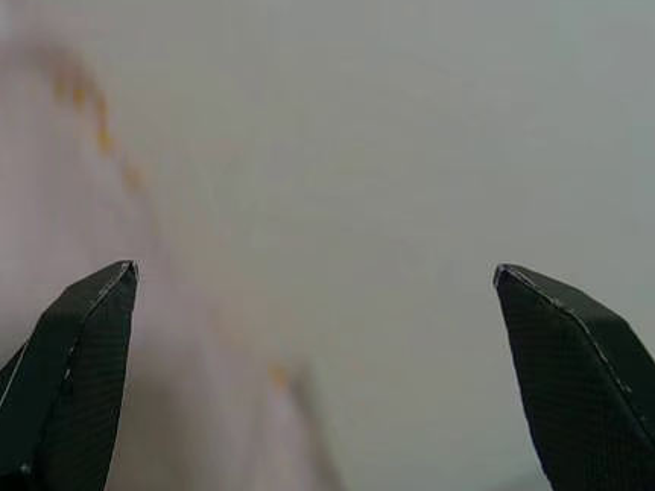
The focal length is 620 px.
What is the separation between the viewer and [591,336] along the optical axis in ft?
0.29

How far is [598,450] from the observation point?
0.09m

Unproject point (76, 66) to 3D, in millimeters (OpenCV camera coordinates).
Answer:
(-110, -78, 255)

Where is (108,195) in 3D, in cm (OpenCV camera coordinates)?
(-8.4, -1.9, 22.8)

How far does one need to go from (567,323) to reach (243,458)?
136mm

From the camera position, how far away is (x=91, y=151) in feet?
0.77

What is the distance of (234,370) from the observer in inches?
8.32

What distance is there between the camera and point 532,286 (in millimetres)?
104

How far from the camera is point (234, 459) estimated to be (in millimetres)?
199

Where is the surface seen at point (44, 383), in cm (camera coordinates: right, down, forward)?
(-3.5, 1.7, 7.4)

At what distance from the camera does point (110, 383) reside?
0.09 meters

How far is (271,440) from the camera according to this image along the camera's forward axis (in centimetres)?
20.4

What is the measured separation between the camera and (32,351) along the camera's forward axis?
79 mm
